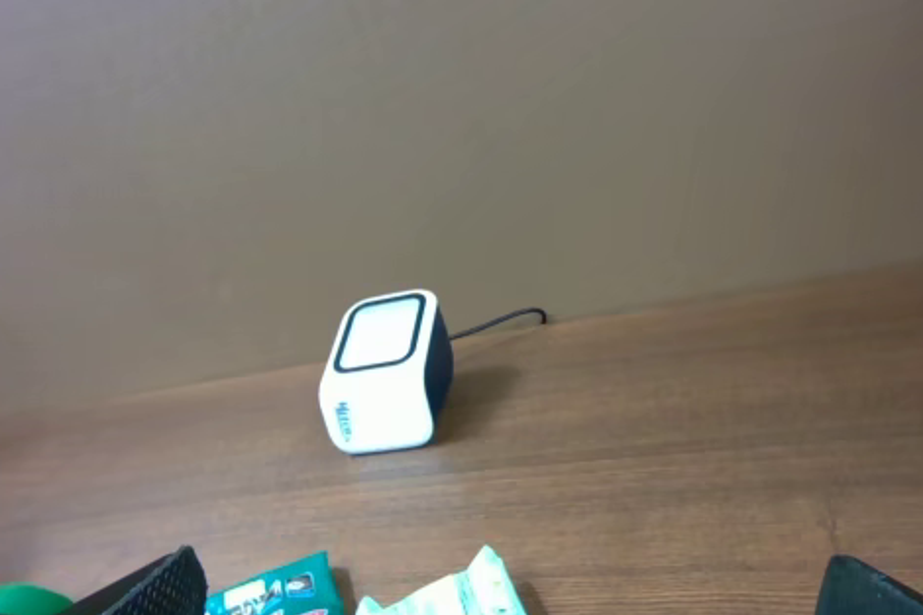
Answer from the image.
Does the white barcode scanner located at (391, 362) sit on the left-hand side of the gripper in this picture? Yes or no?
yes
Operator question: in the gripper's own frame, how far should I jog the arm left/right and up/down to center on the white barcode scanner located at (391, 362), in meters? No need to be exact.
left: 0.09 m and down: 0.14 m
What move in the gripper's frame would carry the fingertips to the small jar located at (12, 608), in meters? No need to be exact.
left: 0.27 m, down: 0.19 m and forward: 0.18 m
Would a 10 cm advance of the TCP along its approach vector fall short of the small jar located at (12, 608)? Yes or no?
yes
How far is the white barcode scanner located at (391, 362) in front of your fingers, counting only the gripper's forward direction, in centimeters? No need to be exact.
37 cm
